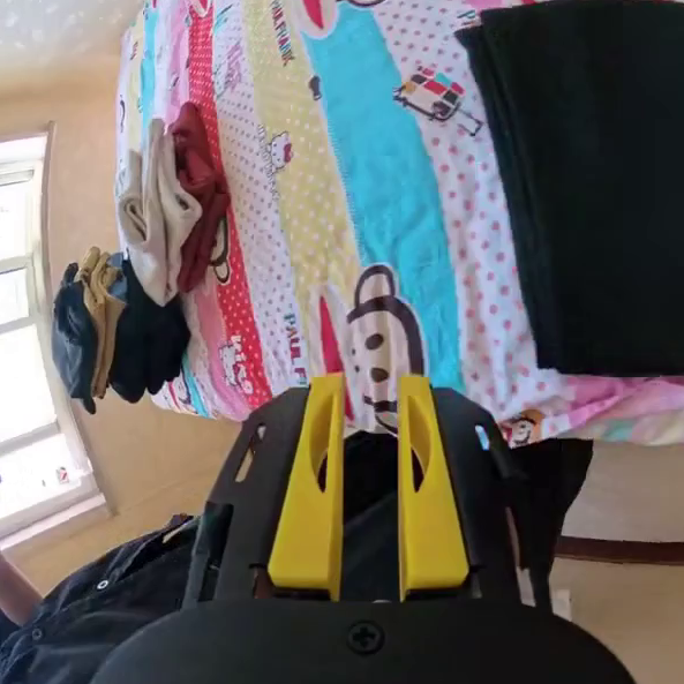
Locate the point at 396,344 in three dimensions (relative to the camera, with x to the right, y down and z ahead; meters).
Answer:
(0.062, 0.002, 0.366)

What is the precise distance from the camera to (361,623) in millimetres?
40

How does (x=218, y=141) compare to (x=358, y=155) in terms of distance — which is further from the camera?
(x=218, y=141)

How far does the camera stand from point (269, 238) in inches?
19.19

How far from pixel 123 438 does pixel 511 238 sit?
1.700 m

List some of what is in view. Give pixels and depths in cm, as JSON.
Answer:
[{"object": "bright striped cartoon sheet", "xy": [365, 112], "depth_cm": 34.7}]

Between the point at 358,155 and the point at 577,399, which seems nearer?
the point at 577,399

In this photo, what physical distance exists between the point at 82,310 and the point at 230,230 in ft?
1.208

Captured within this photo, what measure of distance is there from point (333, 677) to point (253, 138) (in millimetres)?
609

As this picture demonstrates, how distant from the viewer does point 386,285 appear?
368 millimetres

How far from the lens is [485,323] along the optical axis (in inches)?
11.53

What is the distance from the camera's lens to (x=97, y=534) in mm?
1089

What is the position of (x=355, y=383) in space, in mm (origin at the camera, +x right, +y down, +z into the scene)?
(17, 53, 409)

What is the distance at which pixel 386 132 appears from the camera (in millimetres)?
335

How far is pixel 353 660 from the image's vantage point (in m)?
0.034

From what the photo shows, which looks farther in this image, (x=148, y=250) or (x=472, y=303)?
(x=148, y=250)

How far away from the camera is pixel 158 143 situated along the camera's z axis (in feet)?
1.706

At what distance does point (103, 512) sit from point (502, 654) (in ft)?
5.827
